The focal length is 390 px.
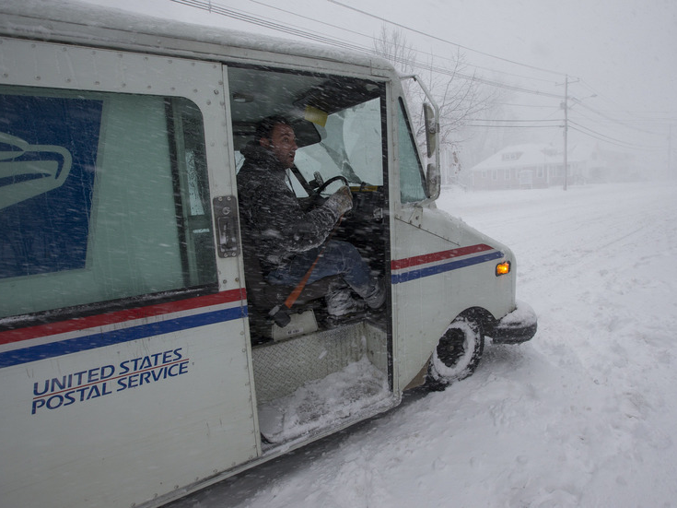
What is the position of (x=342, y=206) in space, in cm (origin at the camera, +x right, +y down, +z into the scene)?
(3, -33, 277)

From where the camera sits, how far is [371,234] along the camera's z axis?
3536 mm

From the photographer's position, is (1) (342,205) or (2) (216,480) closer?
(2) (216,480)

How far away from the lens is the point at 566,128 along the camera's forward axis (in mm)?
33662

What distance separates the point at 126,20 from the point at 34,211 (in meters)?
0.94

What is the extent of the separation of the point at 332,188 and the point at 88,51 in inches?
87.6

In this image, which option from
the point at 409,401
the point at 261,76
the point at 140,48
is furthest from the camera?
the point at 409,401

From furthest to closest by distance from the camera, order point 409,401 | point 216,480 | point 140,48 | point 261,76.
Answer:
point 409,401 > point 261,76 > point 216,480 > point 140,48

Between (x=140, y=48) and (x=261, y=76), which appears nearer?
(x=140, y=48)

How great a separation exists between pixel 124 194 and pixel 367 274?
178 cm

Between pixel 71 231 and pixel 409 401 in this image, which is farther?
pixel 409 401

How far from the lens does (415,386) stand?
10.7 ft

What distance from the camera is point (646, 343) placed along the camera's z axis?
3.93 meters

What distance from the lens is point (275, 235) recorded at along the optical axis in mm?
2668

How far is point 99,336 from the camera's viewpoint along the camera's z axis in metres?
1.88

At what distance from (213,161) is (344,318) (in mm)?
1703

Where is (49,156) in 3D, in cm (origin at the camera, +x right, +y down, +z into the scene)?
(-126, -43, 179)

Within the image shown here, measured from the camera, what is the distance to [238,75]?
2.70m

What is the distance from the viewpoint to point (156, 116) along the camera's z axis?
6.51ft

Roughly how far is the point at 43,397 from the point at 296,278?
1.57m

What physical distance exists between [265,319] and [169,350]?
0.95 metres

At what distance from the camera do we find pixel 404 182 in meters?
2.96

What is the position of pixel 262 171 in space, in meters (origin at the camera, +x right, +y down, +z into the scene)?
(-0.53, -0.57, 2.77)
